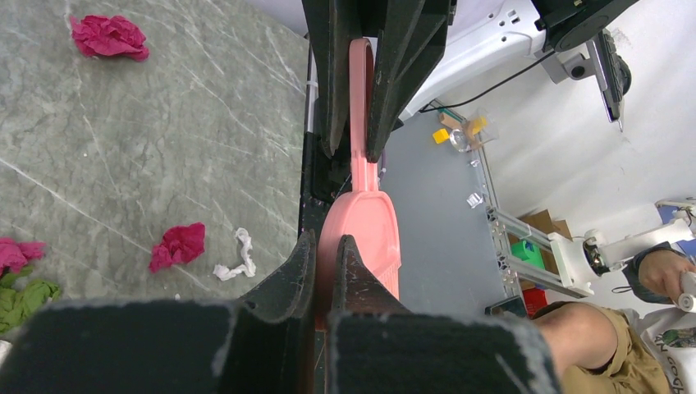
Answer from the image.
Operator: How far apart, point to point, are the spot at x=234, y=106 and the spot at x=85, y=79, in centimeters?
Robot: 17.2 centimeters.
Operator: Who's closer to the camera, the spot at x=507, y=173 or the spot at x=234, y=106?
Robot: The spot at x=234, y=106.
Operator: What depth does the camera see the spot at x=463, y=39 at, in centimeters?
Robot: 42.9 centimeters.
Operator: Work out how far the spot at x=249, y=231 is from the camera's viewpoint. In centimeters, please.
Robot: 43.5 centimeters.
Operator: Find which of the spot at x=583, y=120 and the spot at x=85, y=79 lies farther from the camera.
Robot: The spot at x=583, y=120.
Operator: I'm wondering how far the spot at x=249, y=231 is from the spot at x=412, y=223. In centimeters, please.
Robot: 31.6 centimeters.
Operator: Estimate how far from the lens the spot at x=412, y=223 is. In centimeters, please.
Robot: 64.2 centimeters.
